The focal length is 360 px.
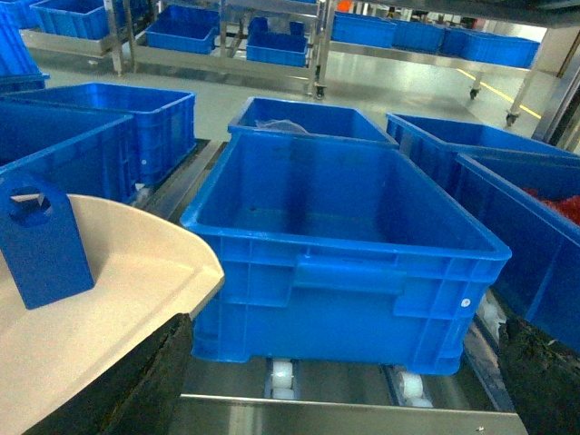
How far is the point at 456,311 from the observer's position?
1.198 feet

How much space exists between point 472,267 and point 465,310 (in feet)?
0.18

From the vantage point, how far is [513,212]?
55.6cm

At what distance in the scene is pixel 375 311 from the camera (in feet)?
1.21

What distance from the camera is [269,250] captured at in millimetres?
335

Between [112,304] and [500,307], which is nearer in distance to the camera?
[112,304]

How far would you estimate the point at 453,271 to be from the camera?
34.6cm

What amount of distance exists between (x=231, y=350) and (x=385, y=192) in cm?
48.0

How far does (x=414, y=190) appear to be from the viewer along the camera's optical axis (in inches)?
23.40

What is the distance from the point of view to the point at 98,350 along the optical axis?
0.796 ft

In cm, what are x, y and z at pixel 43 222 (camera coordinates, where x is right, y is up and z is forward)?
(-17.1, -0.3, 25.3)

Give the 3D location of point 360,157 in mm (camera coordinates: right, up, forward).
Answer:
(148, 125, 754)

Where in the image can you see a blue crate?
[346, 235]

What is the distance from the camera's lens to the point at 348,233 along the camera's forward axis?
729 mm

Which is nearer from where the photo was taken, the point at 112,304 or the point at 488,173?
the point at 112,304

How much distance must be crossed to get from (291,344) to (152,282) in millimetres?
172

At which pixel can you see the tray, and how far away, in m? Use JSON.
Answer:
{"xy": [108, 300], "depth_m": 0.279}

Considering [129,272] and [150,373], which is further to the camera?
[129,272]

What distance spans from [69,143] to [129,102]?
0.67m
